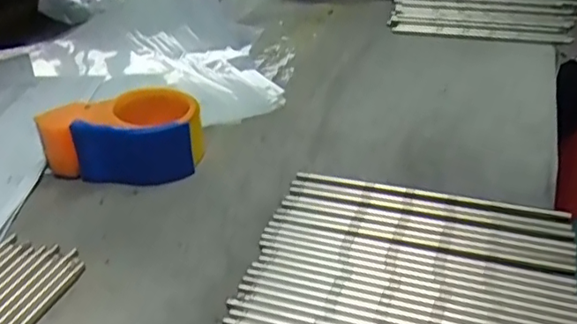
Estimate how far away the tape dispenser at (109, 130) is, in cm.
53.7
